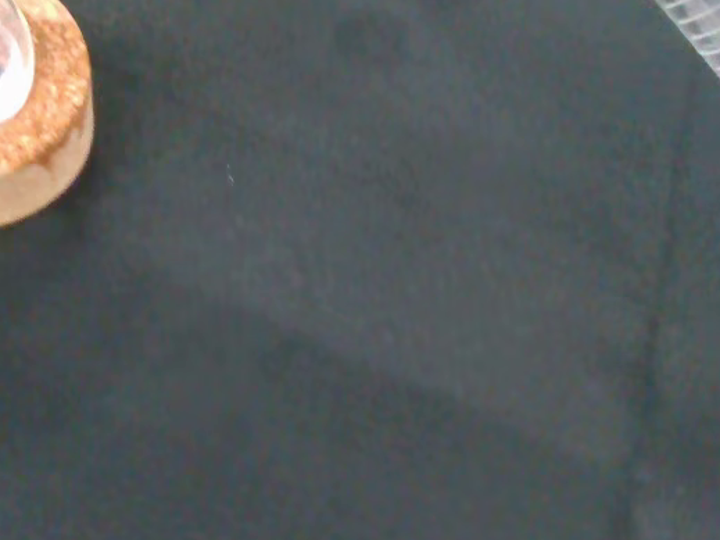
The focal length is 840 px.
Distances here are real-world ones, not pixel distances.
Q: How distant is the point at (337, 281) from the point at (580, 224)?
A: About 3.9 inches.
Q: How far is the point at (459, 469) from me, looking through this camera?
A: 10.7 inches from the camera.
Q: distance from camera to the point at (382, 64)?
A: Roughly 13.0 inches.
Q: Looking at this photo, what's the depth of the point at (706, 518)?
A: Estimated at 11.3 inches.
